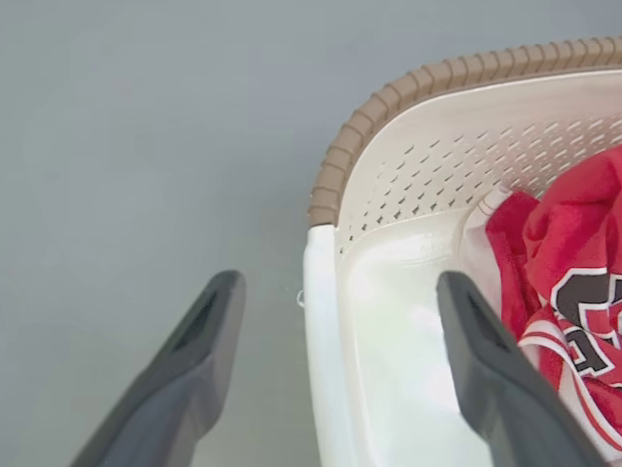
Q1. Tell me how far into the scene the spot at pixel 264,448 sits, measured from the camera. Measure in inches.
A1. About 10.1 inches

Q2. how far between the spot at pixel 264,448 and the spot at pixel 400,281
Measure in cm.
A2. About 11.8 centimetres

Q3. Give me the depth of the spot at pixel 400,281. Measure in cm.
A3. About 27.3 centimetres

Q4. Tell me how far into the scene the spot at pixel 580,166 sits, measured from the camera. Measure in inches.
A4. About 8.8 inches

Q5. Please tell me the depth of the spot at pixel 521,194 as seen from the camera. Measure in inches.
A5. About 9.8 inches

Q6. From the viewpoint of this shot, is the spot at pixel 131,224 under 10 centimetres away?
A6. Nope

